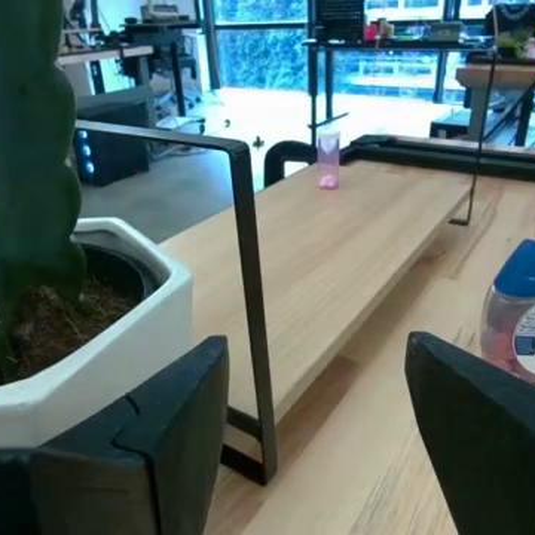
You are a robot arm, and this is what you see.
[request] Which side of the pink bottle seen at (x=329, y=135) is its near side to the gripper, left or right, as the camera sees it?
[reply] left
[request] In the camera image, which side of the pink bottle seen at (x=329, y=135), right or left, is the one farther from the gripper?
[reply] right
